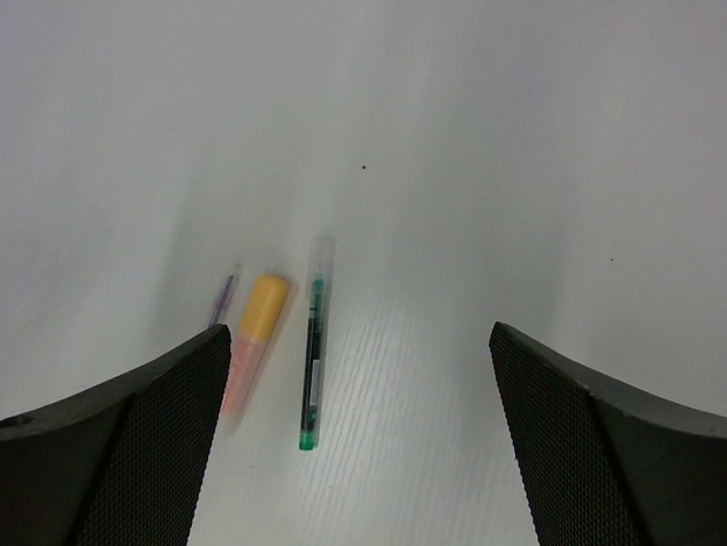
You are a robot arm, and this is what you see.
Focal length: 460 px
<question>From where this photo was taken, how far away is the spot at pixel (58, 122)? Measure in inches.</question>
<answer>16.8 inches</answer>
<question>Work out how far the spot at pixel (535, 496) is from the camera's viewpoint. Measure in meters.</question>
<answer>0.113 meters</answer>
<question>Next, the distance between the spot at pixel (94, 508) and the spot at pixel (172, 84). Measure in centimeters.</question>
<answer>39.2 centimeters</answer>
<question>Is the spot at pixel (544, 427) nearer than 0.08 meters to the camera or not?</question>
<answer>no</answer>
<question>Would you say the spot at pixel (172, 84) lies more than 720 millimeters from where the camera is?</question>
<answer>no</answer>
